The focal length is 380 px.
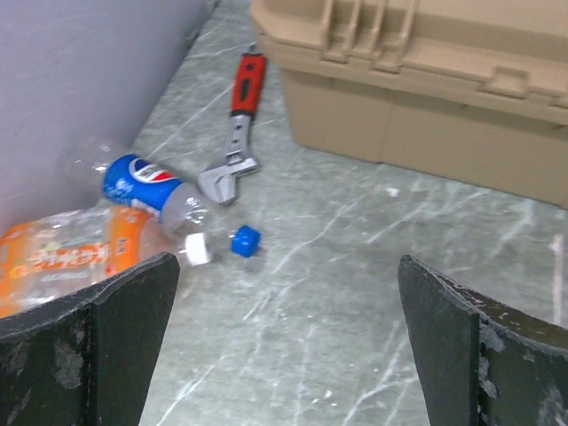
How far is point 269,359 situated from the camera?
361 mm

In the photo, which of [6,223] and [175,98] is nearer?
[6,223]

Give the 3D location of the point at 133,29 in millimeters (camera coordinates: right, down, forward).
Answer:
(-183, -224, 475)

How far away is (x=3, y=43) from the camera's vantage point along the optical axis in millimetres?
334

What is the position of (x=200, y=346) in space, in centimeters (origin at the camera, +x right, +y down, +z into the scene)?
(-8.0, 12.9, 37.3)

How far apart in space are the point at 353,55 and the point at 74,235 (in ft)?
0.963

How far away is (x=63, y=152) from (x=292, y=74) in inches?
10.37

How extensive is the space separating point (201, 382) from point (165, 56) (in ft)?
1.410

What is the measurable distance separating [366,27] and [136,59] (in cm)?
33.7

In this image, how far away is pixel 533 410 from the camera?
0.204 feet

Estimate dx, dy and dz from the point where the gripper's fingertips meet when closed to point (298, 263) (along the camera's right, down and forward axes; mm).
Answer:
(15, 34, 251)

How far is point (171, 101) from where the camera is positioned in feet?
1.684

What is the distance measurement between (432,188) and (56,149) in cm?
40.8

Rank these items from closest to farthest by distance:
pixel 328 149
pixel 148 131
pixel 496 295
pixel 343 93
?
pixel 343 93 < pixel 496 295 < pixel 328 149 < pixel 148 131

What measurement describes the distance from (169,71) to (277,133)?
20.2 centimetres

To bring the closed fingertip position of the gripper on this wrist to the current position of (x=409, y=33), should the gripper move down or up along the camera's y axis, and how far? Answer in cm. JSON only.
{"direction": "up", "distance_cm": 14.6}

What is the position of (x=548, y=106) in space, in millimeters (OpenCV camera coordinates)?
(186, -75, 258)

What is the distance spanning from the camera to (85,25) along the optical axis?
40.8cm

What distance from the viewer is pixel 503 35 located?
0.803 feet

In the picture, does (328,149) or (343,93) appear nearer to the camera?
(343,93)

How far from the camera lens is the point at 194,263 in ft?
1.195

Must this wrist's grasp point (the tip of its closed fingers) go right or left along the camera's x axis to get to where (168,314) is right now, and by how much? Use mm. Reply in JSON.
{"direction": "left", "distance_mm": 43}

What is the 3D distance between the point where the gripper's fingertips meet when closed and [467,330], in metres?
0.076

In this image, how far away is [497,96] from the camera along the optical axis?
267 mm

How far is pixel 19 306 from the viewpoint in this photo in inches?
13.14

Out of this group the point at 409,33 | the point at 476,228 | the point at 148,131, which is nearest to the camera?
the point at 409,33

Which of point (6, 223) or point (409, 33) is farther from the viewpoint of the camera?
point (6, 223)
